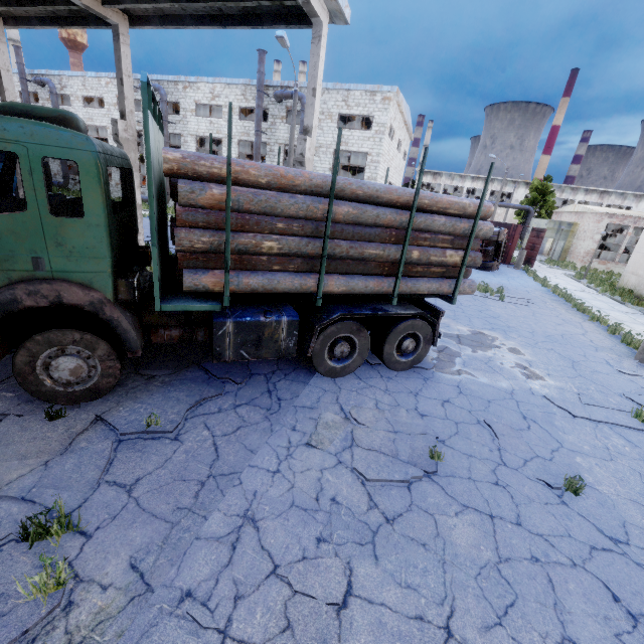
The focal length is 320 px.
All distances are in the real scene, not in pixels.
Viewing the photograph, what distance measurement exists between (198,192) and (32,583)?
4198 mm

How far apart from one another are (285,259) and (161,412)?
2974mm

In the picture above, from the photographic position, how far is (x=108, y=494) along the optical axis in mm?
3582

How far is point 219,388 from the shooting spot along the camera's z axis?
5582mm

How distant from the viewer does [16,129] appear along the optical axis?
3.47 meters

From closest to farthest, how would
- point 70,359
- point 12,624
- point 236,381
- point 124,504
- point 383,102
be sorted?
point 12,624, point 124,504, point 70,359, point 236,381, point 383,102

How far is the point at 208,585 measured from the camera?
9.54ft

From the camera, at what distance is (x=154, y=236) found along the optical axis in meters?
4.10

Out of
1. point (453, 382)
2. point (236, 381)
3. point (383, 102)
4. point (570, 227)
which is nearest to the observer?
point (236, 381)

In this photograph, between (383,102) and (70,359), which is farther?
(383,102)

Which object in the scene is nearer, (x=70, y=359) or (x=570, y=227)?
(x=70, y=359)

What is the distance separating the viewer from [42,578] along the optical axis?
2.58m

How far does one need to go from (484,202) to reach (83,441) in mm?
7366

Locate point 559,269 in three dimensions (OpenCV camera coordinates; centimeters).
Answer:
(2041, -453, 2761)

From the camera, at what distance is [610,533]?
394 centimetres

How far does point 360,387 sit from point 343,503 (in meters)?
2.62

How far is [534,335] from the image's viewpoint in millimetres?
10555

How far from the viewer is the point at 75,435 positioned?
425 cm

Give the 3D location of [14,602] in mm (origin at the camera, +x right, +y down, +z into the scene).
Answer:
(-2458, 2240, 2574)

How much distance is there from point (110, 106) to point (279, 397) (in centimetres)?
3988

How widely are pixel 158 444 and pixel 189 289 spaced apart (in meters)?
2.15

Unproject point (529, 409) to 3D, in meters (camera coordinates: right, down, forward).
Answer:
(4.10, 1.72, 6.35)

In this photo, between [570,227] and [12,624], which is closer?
[12,624]
